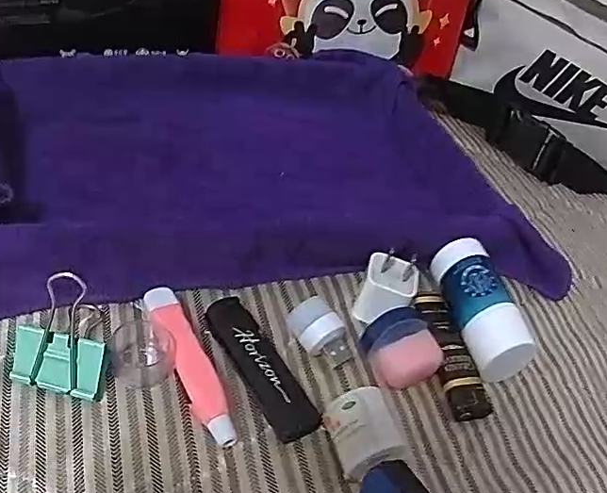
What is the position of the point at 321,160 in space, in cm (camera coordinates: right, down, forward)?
(1.5, -6.1, 41.3)

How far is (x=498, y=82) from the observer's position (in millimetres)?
534

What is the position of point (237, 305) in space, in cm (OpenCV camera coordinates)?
(-3.3, 2.9, 28.4)

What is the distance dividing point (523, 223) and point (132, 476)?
0.277 meters

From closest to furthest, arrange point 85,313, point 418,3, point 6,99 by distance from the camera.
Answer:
1. point 85,313
2. point 6,99
3. point 418,3

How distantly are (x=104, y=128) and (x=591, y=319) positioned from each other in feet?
1.204

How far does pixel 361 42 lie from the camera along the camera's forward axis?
0.497 metres

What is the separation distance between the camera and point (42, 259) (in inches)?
10.04

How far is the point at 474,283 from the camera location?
308 millimetres

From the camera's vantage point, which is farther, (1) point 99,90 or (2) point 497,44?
(2) point 497,44

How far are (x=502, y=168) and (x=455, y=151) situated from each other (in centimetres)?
10.4

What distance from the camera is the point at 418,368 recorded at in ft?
0.911

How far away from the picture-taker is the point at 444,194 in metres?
0.412

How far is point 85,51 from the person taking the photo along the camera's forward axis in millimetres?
442

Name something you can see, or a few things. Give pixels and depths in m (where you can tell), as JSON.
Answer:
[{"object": "pink tube", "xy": [192, 366], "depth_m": 0.249}, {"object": "white round tub", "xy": [365, 427], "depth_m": 0.229}, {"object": "white plug adapter", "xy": [388, 287], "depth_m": 0.296}, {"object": "teal label", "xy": [475, 301], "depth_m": 0.302}, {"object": "white Nike waist bag", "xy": [600, 88]}, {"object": "purple towel", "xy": [205, 172], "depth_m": 0.372}]

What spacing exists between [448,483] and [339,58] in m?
0.354

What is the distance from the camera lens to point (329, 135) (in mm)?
445

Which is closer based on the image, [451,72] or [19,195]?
[19,195]
